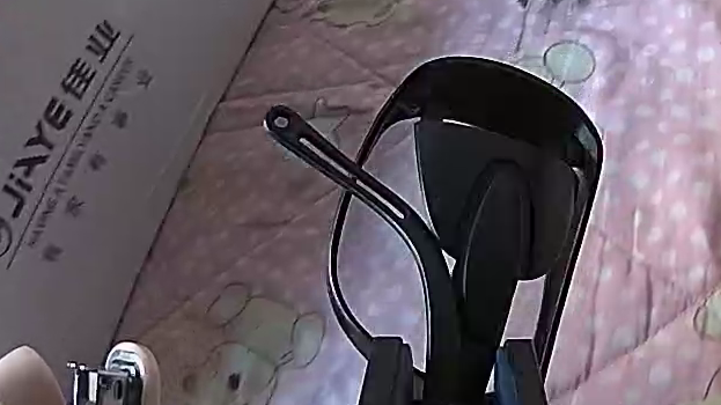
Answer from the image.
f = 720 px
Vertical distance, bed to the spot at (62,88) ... 7.7 cm.
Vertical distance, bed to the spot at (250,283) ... 0.0 cm.
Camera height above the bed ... 18.8 cm.
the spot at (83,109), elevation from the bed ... 6.4 cm.
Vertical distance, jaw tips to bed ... 7.1 cm.
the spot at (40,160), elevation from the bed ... 7.0 cm.
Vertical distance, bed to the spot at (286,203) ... 0.0 cm.
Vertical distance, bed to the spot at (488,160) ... 7.9 cm.
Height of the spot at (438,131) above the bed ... 8.5 cm.
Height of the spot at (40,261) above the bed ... 5.0 cm.
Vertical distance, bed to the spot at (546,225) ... 6.9 cm.
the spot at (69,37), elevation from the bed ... 8.6 cm.
